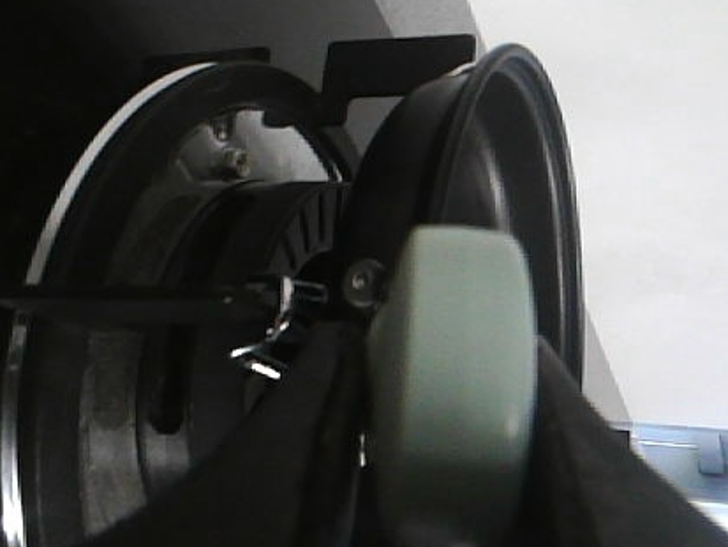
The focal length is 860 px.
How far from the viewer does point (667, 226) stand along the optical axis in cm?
69.1

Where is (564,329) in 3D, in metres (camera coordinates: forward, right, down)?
(0.283, 0.066, 0.018)

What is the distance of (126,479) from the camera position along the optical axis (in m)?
0.203

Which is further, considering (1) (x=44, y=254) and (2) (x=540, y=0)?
(2) (x=540, y=0)

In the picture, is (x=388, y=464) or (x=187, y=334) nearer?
(x=388, y=464)

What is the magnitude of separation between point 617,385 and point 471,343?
1.047 metres

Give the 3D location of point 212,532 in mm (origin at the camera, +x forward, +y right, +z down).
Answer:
(72, -12, 20)

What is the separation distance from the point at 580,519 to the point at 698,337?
88.5cm

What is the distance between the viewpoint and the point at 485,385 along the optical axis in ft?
0.316

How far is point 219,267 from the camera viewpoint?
0.688ft

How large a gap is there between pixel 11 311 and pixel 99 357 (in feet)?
0.066

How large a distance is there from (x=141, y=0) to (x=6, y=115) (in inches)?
2.19

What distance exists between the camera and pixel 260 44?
275 mm

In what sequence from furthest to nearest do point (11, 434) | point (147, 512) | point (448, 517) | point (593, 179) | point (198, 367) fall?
point (593, 179) > point (198, 367) > point (11, 434) > point (448, 517) > point (147, 512)

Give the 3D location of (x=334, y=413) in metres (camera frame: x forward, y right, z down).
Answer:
(0.099, -0.003, 0.016)

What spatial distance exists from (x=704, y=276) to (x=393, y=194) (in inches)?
25.89

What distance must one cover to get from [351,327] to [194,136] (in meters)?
0.111

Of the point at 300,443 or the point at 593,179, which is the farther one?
the point at 593,179

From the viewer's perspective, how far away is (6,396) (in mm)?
177

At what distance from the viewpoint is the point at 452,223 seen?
0.838 feet

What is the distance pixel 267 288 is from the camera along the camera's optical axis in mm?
156

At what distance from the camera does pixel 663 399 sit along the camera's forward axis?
3.636 ft

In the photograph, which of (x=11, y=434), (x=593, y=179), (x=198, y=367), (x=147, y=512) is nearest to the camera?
(x=147, y=512)
